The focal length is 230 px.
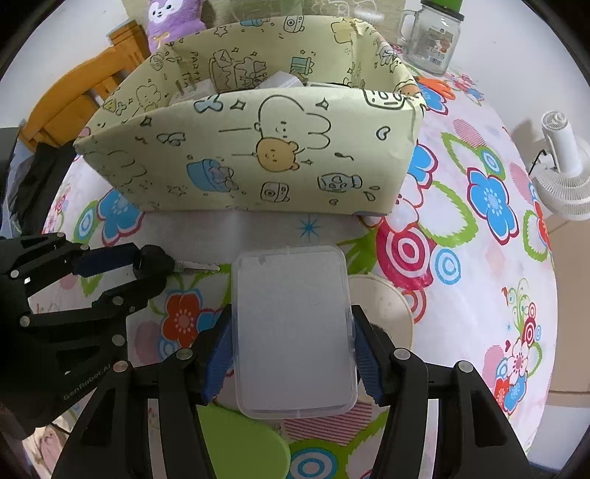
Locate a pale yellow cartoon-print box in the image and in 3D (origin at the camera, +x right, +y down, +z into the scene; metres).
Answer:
(251, 147), at (-0.019, -0.046, 0.092)

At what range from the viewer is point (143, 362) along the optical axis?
131 mm

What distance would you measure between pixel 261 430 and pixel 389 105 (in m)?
0.181

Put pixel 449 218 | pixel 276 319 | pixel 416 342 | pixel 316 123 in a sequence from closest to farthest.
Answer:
pixel 316 123
pixel 276 319
pixel 416 342
pixel 449 218

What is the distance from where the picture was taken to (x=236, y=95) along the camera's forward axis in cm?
6.8

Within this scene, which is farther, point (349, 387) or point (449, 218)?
point (449, 218)

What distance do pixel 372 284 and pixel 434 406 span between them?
0.107 metres

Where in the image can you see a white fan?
(564,173)

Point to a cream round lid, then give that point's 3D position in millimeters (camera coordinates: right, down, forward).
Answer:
[384, 310], at (55, 35, 128)

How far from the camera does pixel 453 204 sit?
157 mm

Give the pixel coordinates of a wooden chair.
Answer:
[74,100]

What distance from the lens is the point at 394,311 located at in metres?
0.127

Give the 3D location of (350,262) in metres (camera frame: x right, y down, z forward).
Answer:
(0.038, 0.007, 0.148)

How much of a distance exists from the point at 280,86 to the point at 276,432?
0.247m

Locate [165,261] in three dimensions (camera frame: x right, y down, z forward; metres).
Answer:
(-0.090, 0.006, 0.142)

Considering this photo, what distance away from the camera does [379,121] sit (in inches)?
2.82

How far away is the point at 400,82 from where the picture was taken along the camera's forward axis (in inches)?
2.92

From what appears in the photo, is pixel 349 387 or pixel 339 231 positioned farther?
pixel 339 231

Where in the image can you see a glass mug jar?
(433,37)

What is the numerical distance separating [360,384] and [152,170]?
17.8 cm

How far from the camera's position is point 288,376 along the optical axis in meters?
0.090

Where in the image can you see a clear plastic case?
[293,332]

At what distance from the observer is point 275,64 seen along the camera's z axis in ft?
0.522
